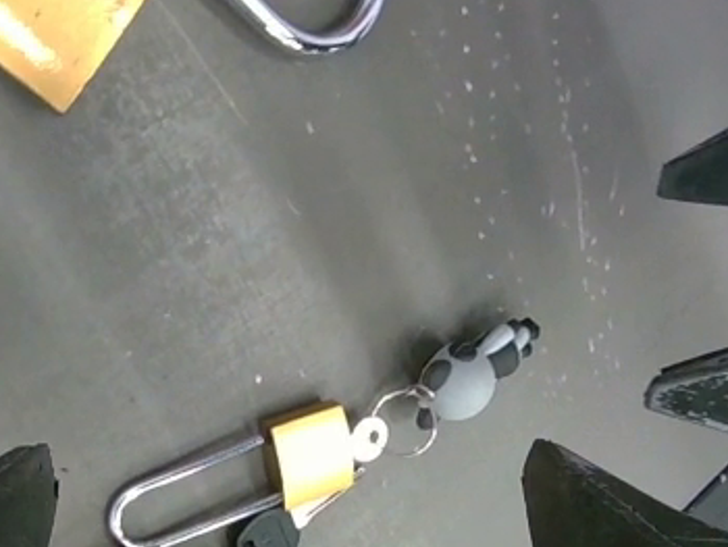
Quick one: depth of the brass padlock seen at (308, 441)? I need it in metres. Just the number.
0.258

how long the brass padlock seen at (308, 441) in real life
I need it in metres. Just the number.
0.081

is the brass padlock seen at (308, 441) over 0.04 meters wide
(yes/no)
no

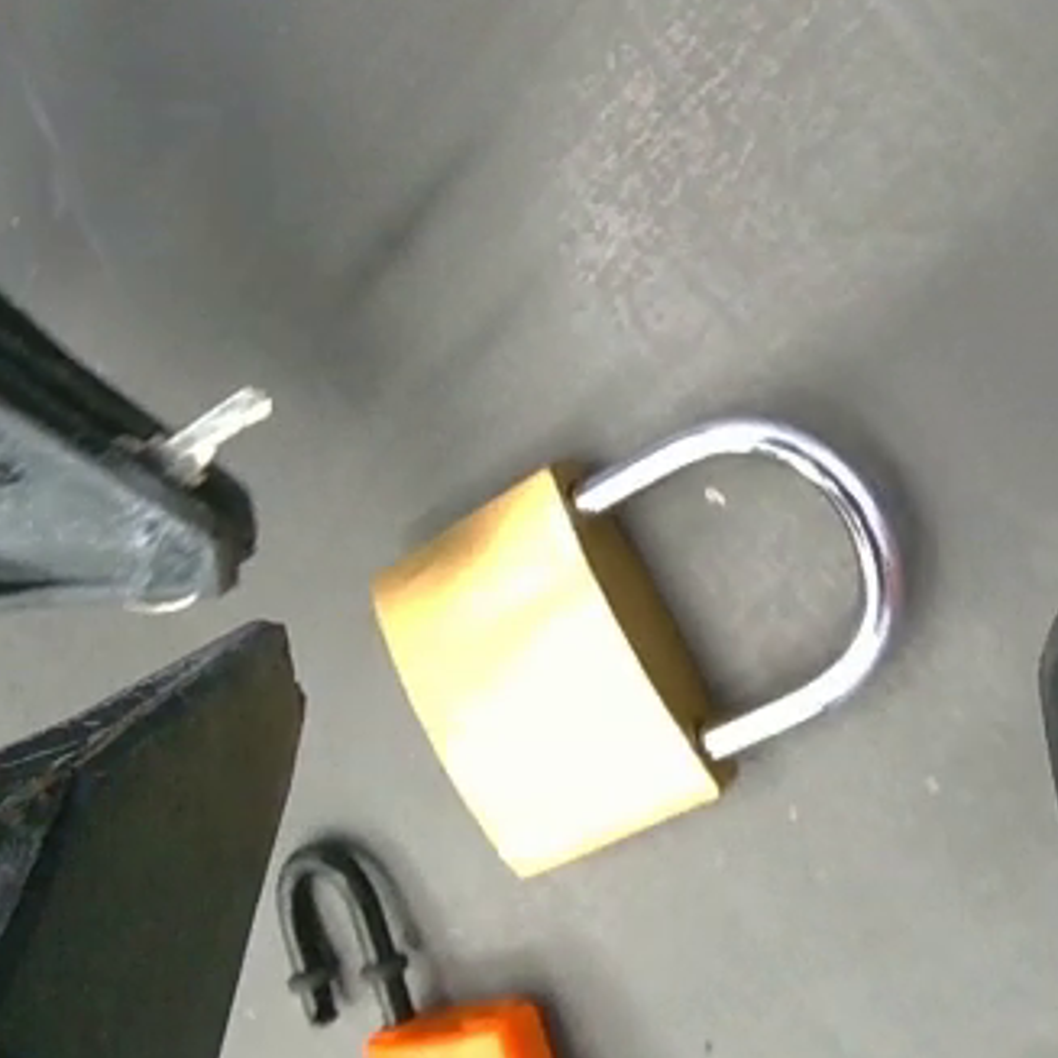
Quick one: depth of the bigger padlock? I need it in metres. Just the number.
0.230

is the bigger padlock over 0.1 meters wide
(yes/no)
no

